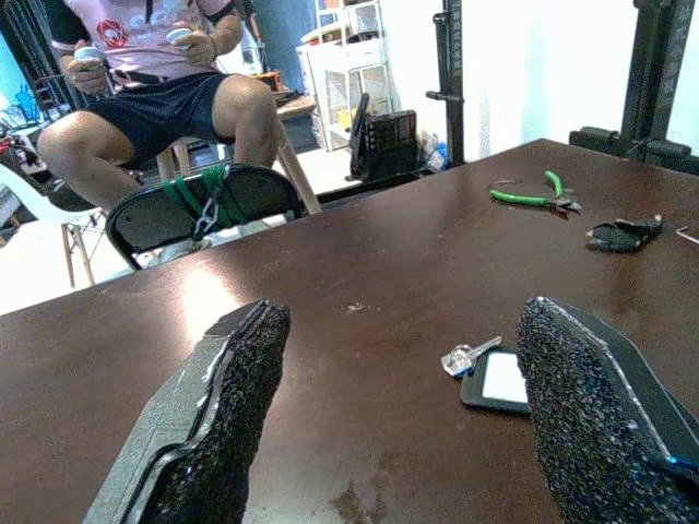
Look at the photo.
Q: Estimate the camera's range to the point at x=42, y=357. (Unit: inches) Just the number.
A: 19.6
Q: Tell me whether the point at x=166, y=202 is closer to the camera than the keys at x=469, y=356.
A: Nope
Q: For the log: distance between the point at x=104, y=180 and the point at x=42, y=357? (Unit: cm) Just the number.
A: 68.1
